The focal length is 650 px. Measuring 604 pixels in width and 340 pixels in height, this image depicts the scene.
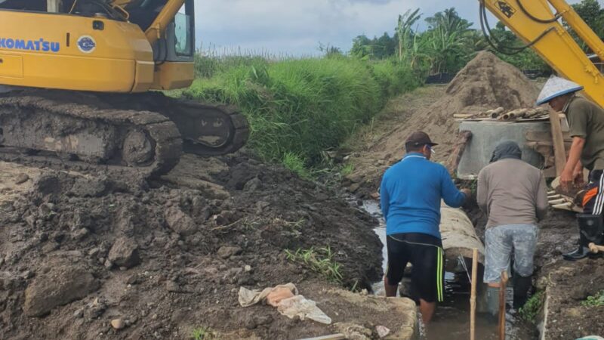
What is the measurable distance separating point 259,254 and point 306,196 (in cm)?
337

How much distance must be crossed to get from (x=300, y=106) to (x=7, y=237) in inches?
315

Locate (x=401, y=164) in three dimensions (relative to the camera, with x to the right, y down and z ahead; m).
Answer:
(0.84, -0.05, 5.47)

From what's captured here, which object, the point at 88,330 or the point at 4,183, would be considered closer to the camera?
the point at 88,330

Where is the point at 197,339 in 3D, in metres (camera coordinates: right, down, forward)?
(-0.70, 1.14, 4.35)

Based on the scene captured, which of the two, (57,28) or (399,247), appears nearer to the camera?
(399,247)

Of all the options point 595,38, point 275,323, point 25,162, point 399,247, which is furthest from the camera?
point 25,162

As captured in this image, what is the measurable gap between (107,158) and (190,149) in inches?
62.9

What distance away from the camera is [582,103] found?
609 centimetres

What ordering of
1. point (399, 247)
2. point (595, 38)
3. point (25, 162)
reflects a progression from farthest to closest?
point (25, 162), point (595, 38), point (399, 247)

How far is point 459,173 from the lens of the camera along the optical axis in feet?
30.2

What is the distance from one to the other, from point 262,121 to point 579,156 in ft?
21.6

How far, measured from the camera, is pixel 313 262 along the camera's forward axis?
5902mm

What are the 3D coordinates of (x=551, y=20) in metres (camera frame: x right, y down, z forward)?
(2.79, -1.67, 7.23)

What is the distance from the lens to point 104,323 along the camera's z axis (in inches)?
180

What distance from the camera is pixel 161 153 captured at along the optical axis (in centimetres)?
766

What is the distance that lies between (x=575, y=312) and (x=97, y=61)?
5.98 meters

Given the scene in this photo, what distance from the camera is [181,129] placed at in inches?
376

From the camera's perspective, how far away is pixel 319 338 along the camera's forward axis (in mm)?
4133

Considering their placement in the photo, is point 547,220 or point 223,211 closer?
point 223,211

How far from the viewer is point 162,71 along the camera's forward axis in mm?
9070

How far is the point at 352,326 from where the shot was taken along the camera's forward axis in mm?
4426

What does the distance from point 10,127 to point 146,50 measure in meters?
2.19
